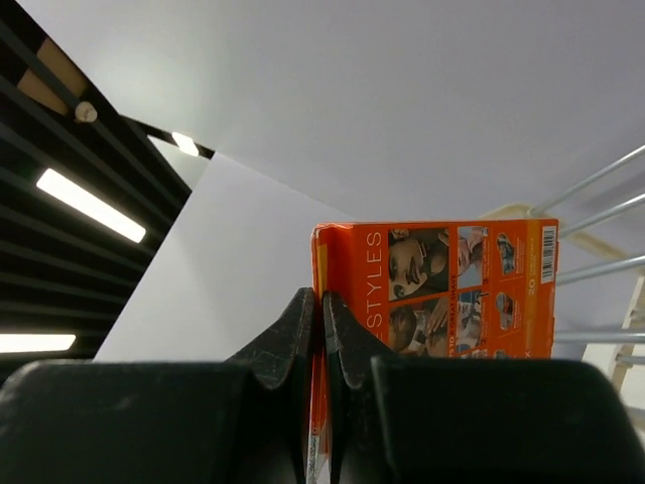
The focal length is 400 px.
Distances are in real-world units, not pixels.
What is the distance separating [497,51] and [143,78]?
64.0 centimetres

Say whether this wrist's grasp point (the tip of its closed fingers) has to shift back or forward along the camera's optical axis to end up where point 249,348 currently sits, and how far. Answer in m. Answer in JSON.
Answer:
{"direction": "back", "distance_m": 0.061}

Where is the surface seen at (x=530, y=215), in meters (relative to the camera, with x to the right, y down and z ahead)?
(0.260, -0.031, 0.488)

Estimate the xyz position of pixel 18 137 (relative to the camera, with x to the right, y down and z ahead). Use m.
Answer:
(-1.495, -0.510, 1.943)

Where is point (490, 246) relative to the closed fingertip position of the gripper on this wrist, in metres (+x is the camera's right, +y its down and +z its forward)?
(0.081, -0.016, 0.033)

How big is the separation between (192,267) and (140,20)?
51.1 centimetres

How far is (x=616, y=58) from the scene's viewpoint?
28.6 centimetres

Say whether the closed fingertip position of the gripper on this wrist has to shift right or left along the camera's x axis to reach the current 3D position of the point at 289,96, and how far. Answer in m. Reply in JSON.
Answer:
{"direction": "left", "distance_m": 0.039}

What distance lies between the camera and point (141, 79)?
0.73m

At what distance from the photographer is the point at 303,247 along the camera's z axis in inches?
35.35

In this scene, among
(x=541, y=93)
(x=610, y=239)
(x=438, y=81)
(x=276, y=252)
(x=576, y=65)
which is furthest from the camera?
(x=276, y=252)

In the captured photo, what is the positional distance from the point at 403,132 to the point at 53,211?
2474 mm

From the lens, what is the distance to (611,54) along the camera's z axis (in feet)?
0.93

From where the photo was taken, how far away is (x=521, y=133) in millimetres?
406

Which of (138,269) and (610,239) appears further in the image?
(138,269)

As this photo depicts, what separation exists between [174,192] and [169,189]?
63 mm

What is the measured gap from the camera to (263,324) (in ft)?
2.83

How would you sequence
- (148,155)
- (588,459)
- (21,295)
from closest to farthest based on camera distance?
(588,459) → (21,295) → (148,155)

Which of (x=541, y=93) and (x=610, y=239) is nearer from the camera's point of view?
(x=541, y=93)

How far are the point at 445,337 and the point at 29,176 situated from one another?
8.333ft

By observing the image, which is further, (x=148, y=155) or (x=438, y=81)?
(x=148, y=155)

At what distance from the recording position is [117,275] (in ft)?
9.90

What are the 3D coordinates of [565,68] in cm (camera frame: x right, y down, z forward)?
(19.4, -13.7, 31.0)

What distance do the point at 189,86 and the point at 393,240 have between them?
0.63 m

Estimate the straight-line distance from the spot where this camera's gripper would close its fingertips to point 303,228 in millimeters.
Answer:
759

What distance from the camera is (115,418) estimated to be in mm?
31

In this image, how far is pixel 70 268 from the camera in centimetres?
262.4
